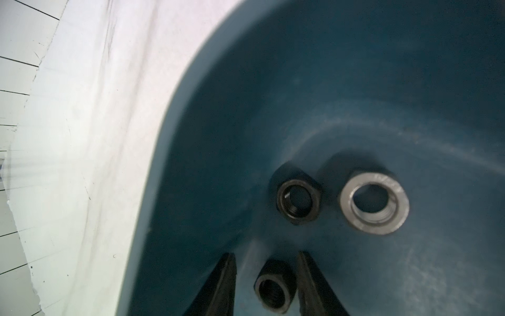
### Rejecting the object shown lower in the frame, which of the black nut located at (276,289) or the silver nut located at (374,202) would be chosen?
The silver nut

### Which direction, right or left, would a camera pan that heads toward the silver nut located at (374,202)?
Right

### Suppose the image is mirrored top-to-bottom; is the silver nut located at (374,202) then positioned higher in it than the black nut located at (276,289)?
No

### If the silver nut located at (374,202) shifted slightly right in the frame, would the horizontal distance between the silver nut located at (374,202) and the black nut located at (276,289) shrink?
No

